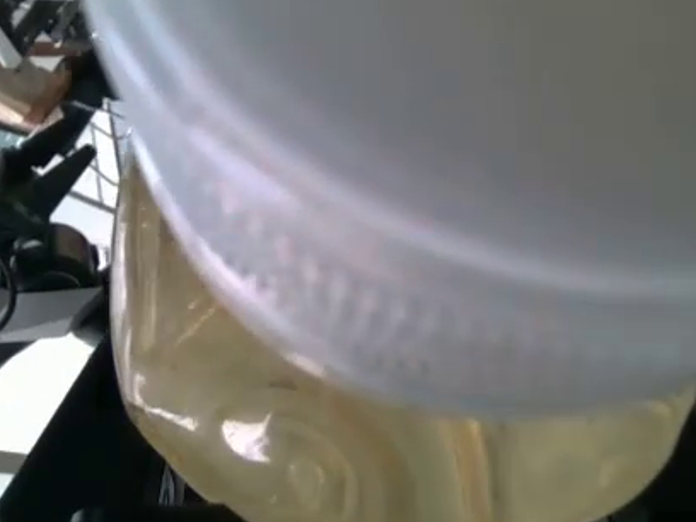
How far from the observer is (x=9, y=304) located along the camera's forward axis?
460mm

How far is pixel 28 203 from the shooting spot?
46.4 centimetres

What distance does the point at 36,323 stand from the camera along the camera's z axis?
0.477 metres

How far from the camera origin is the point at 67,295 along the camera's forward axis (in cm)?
49.1
